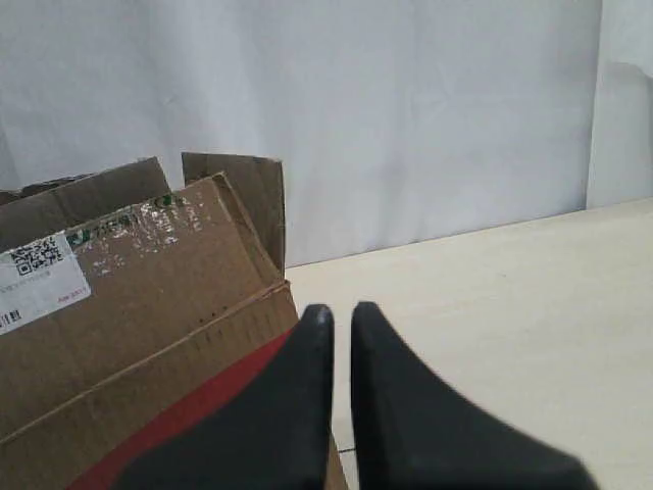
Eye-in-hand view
Q1. How far is the surface at 625,382 from where the picture was taken (cm)?
A1. About 40.9 centimeters.

Q2. For the log: distance between the surface at 625,382 and the surface at 356,83 (cm)?
A2. They're about 41.3 centimeters apart.

Q3. how far apart the surface at 218,61 and the surface at 572,134
(in cm)
A3. Around 46.6 centimeters, point to point.

Q4. Find the depth of the surface at 218,61. (in cm)
A4. 57.8 centimeters.

